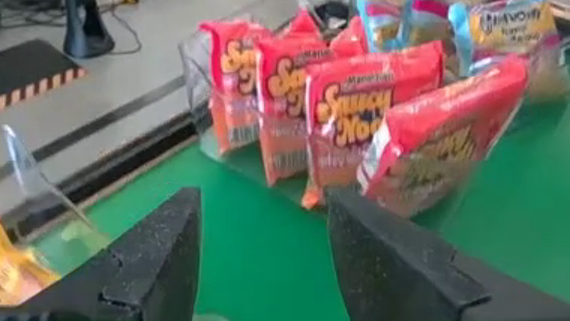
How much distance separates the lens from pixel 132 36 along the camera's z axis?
247.0 cm

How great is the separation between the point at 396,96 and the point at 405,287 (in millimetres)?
347

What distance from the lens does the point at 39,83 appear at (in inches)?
83.14

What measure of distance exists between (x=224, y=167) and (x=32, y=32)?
255.5cm

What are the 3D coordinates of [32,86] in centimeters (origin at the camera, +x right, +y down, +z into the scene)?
(-117.0, -34.1, 210.0)

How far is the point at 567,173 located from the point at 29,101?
2082 mm

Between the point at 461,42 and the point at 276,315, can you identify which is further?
the point at 461,42

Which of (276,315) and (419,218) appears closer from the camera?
(276,315)

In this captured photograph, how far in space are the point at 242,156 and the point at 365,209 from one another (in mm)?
354

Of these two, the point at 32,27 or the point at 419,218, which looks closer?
the point at 419,218

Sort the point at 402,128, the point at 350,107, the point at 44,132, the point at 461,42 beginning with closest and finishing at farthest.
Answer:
1. the point at 402,128
2. the point at 350,107
3. the point at 461,42
4. the point at 44,132

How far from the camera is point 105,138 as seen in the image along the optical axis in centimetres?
184.1

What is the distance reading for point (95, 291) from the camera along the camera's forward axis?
0.060 meters

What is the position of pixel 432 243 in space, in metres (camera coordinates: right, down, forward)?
(0.023, 0.013, 0.082)

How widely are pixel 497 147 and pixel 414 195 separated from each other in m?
0.164

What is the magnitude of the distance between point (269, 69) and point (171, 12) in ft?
8.232

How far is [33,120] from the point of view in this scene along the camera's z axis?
191.1cm

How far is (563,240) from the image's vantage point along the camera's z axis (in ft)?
1.344

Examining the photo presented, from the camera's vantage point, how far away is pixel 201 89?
451 millimetres

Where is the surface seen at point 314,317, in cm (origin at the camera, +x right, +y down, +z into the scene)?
(1.8, 10.5, 34.2)

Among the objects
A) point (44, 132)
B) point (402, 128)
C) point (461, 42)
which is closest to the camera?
point (402, 128)

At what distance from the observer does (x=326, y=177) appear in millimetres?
401

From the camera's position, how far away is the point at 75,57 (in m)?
2.292
